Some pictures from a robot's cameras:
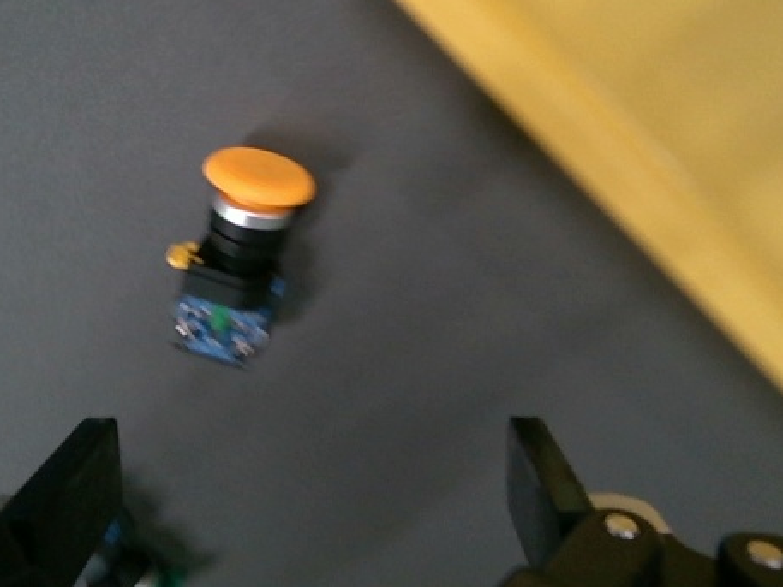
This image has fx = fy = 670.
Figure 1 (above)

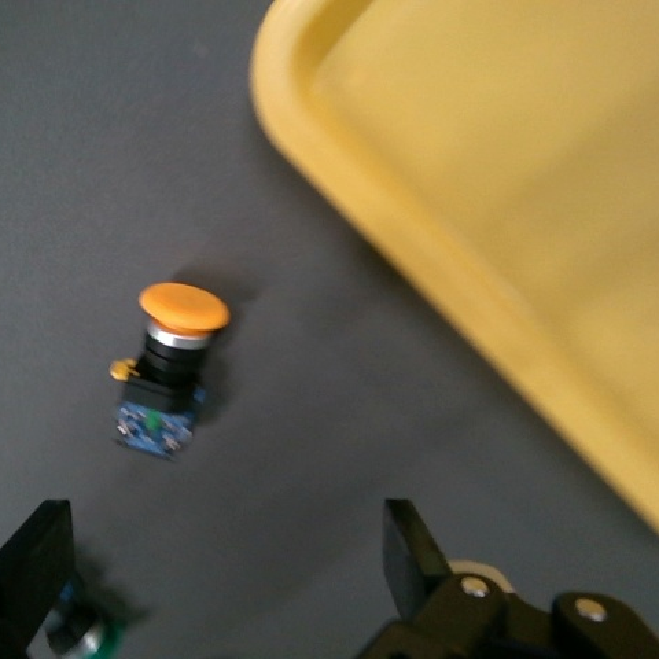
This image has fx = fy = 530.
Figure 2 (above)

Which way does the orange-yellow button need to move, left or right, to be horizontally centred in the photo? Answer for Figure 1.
Right
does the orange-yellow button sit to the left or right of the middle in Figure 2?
Left
